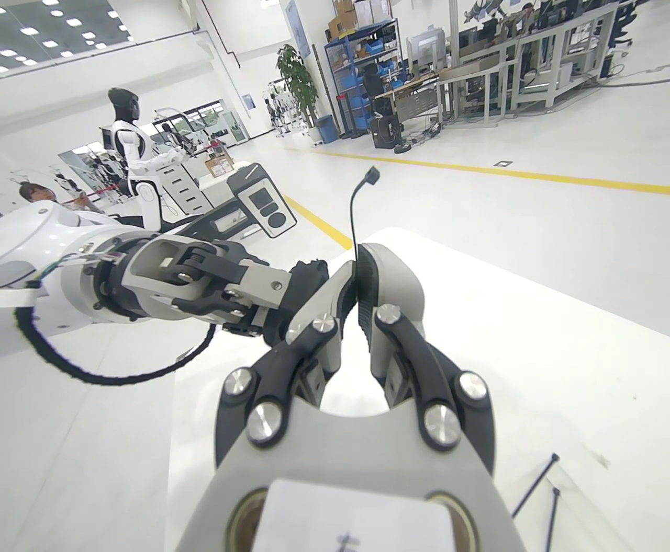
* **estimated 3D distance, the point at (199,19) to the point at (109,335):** 6.652 m
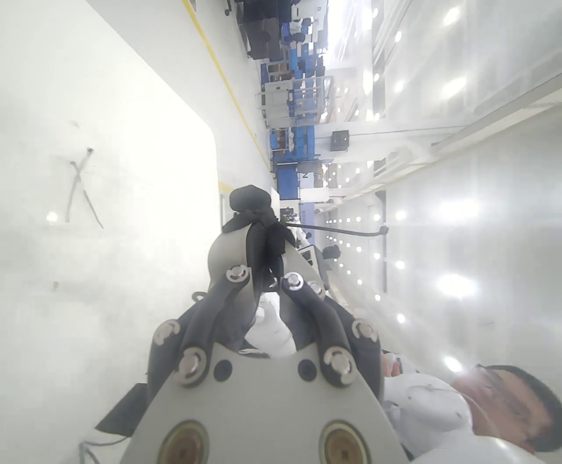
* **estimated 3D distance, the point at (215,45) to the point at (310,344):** 3.292 m
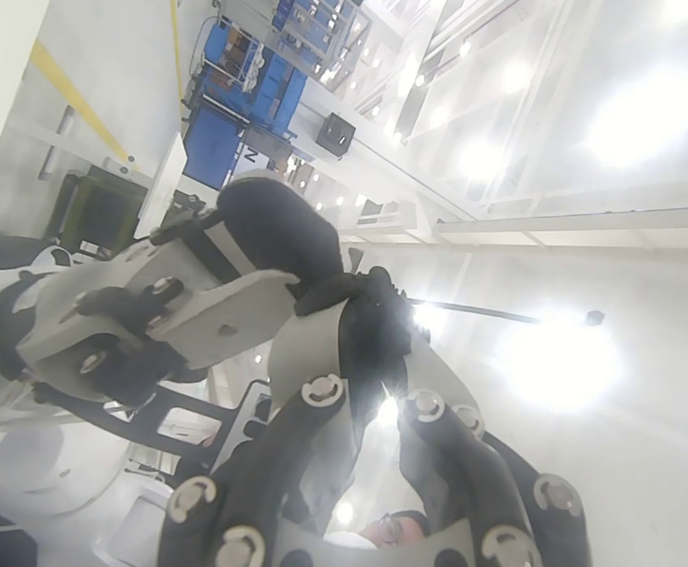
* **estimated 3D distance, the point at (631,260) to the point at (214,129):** 5.430 m
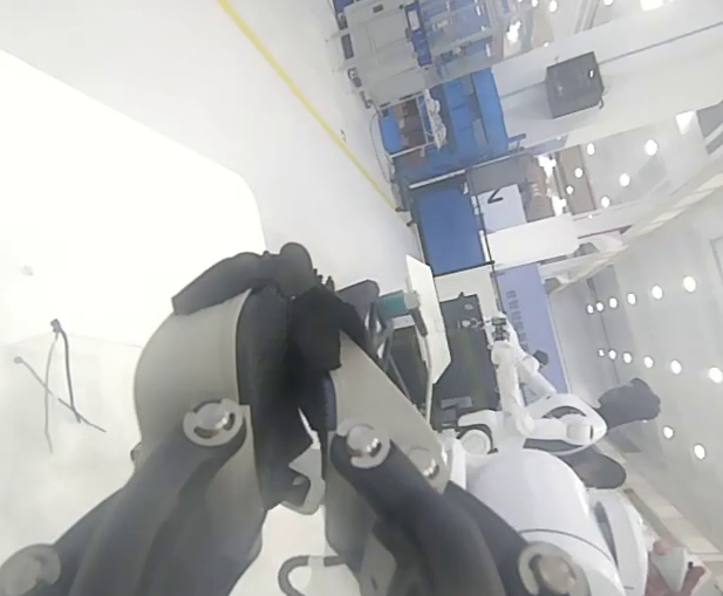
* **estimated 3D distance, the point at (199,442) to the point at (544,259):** 6.709 m
